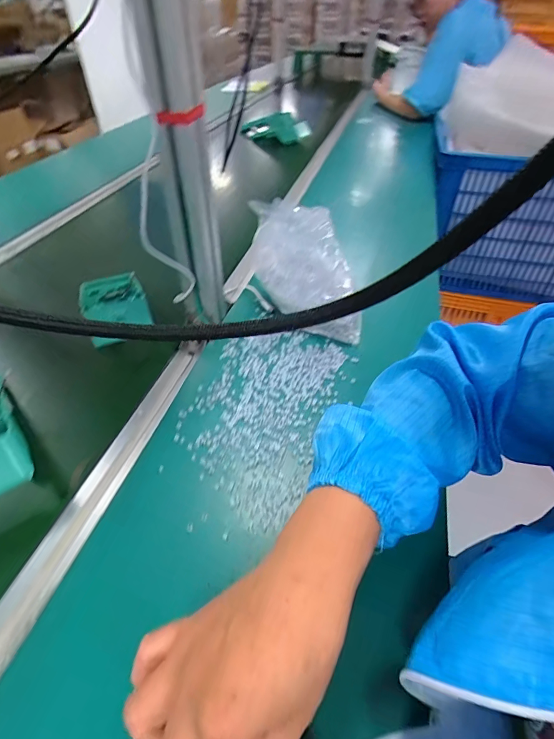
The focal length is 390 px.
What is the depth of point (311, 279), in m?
0.497
